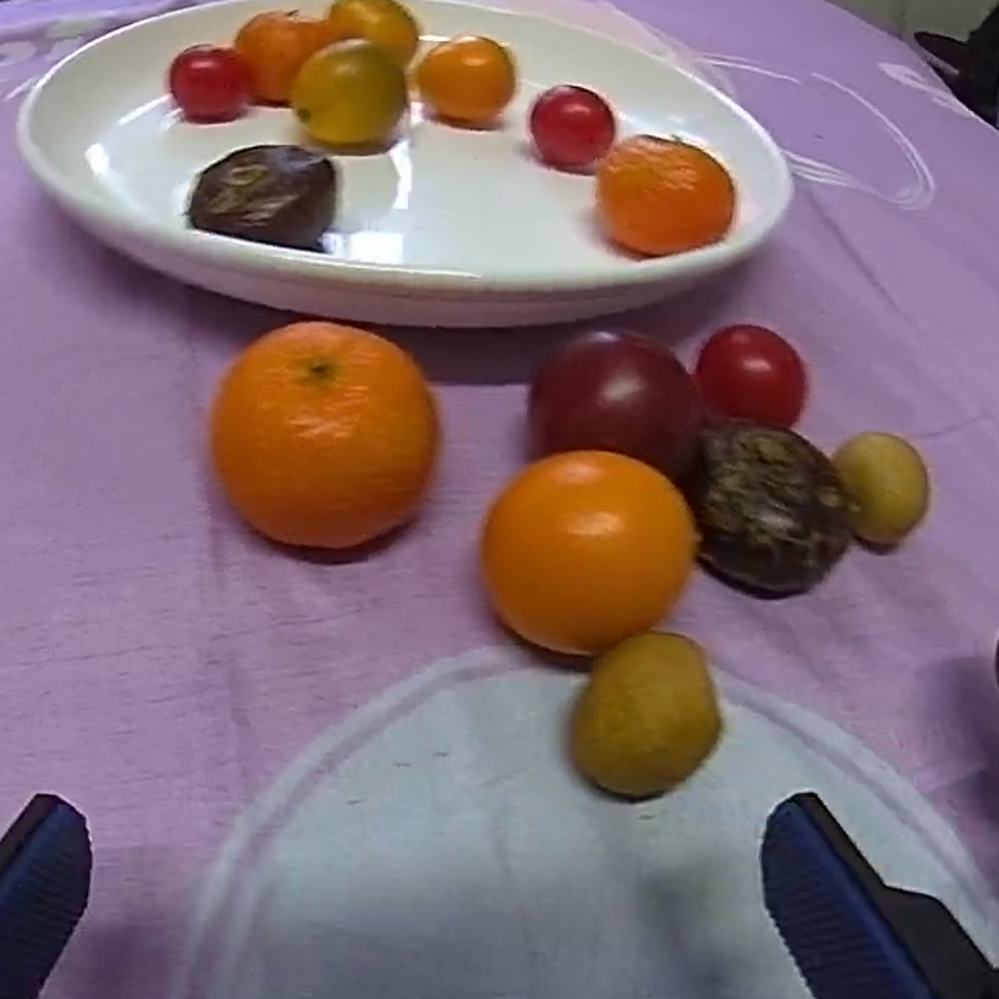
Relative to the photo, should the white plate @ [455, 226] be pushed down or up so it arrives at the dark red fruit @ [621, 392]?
down
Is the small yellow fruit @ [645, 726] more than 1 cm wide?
yes
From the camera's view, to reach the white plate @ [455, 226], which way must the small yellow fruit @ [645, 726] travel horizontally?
left
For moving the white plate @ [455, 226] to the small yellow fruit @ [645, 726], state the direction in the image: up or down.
down
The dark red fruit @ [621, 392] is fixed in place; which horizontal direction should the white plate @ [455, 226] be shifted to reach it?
right
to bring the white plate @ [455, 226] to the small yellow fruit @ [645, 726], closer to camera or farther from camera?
closer
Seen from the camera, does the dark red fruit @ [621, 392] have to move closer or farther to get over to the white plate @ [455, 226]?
farther
